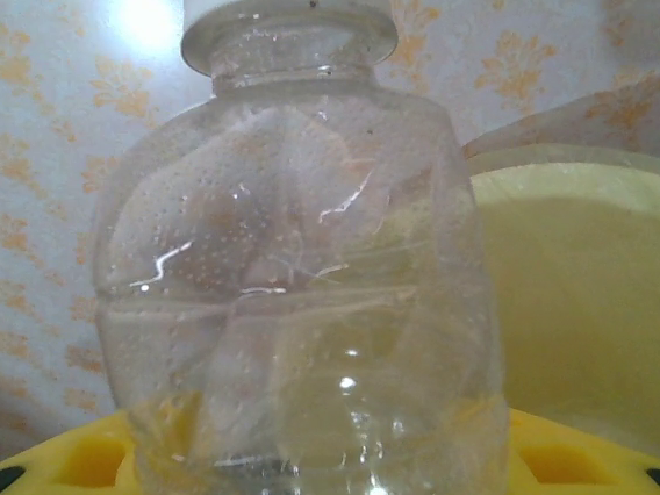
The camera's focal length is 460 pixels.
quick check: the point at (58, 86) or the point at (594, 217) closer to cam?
The point at (594, 217).
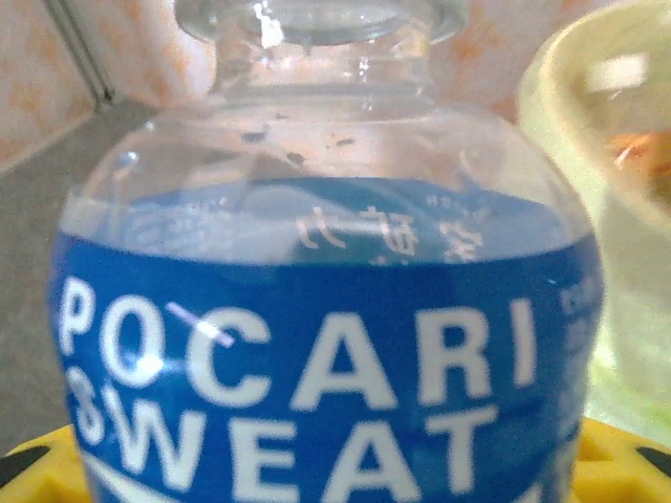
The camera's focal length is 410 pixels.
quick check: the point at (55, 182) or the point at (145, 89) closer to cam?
The point at (55, 182).
